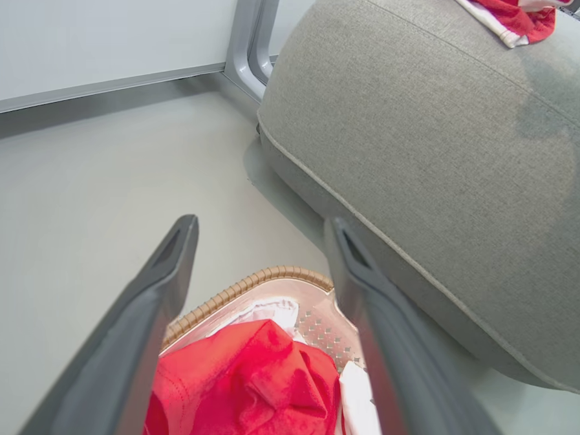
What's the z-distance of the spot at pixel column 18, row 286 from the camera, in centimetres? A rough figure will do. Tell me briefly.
Around 30 centimeters.
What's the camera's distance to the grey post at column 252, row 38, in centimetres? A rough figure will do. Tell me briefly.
60 centimeters.
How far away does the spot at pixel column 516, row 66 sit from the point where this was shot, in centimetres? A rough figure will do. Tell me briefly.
Close to 30 centimeters.
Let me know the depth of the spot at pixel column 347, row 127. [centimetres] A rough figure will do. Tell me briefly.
Somewhere near 37 centimeters.
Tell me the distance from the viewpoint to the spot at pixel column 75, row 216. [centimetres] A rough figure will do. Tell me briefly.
Depth: 37 centimeters.
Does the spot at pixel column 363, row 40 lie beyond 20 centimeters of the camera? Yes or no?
yes
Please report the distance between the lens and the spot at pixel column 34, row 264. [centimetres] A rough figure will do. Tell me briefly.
Somewhere near 32 centimeters.
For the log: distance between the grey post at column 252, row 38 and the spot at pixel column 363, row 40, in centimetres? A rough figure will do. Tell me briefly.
Best guess: 34 centimeters.
